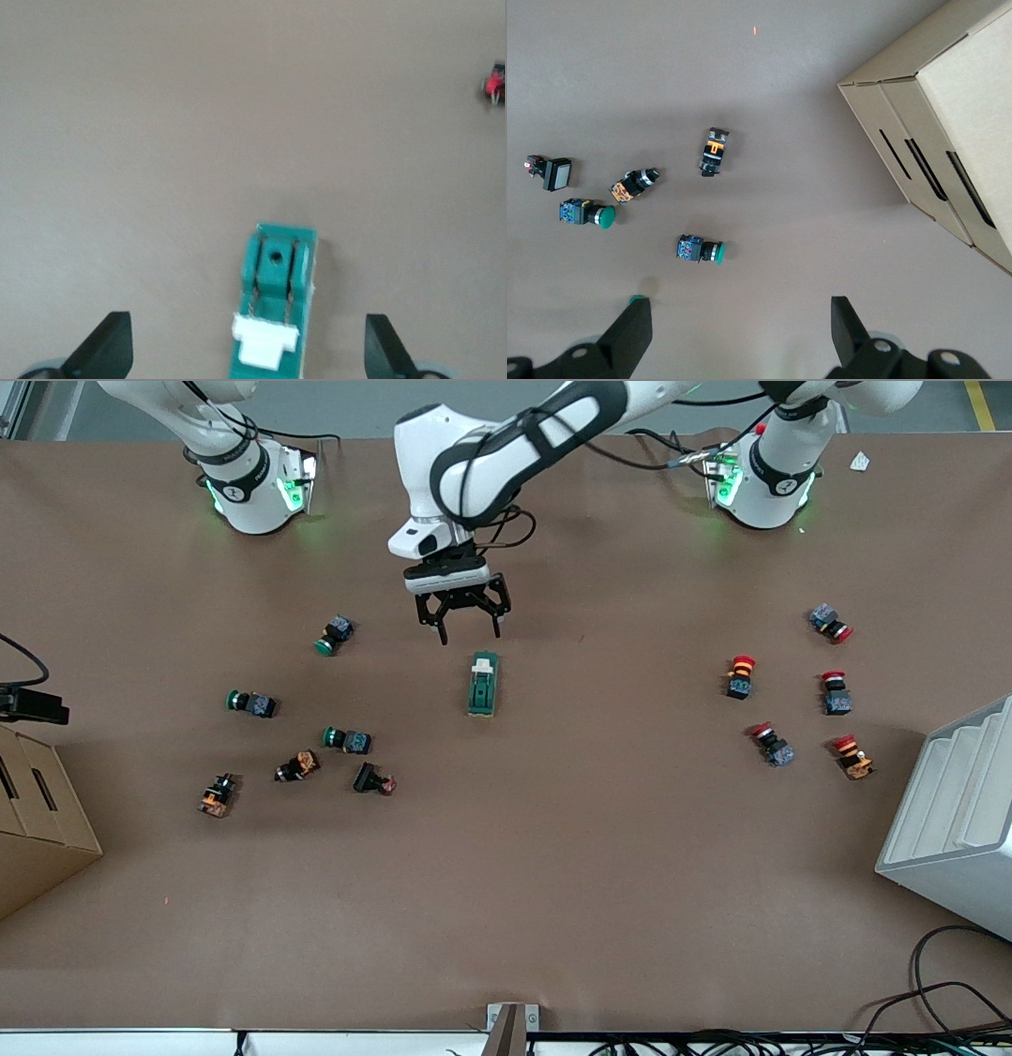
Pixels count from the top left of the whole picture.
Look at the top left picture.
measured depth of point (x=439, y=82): 14 inches
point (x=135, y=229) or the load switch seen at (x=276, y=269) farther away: Point (x=135, y=229)
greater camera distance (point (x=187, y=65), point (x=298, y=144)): Point (x=187, y=65)
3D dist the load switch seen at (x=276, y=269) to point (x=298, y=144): 5 inches
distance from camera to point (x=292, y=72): 15 inches
